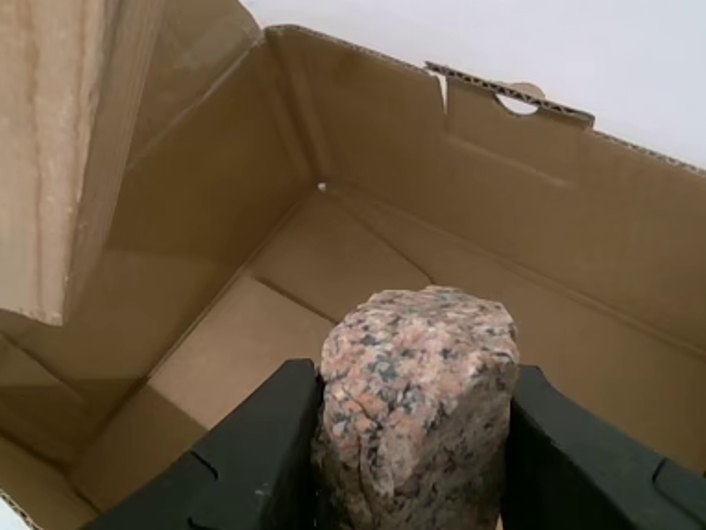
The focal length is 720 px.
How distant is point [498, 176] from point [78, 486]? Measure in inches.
8.8
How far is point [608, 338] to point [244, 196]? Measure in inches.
6.9
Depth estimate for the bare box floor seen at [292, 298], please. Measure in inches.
13.6
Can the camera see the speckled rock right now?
yes
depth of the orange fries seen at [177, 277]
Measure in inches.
not in frame
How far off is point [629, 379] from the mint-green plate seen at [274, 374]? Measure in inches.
no mint-green plate visible
